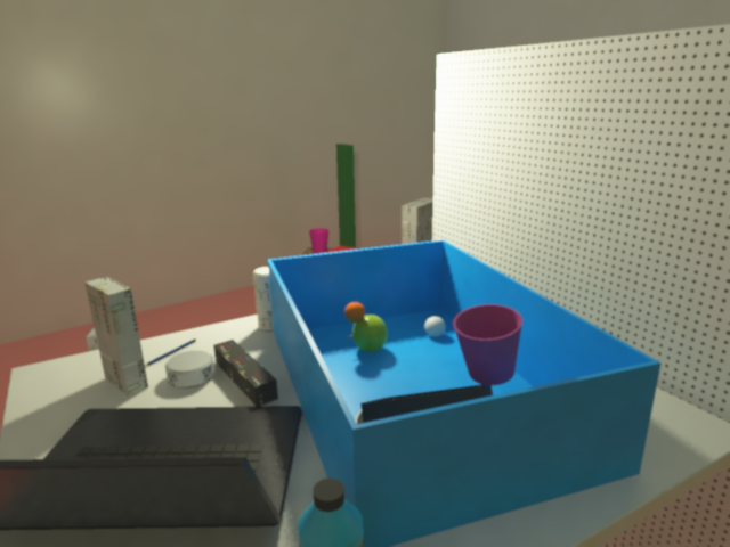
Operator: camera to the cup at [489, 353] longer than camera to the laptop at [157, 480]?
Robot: Yes
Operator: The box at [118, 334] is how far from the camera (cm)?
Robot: ~86.7 cm
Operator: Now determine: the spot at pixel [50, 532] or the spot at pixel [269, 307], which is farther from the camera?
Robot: The spot at pixel [269, 307]
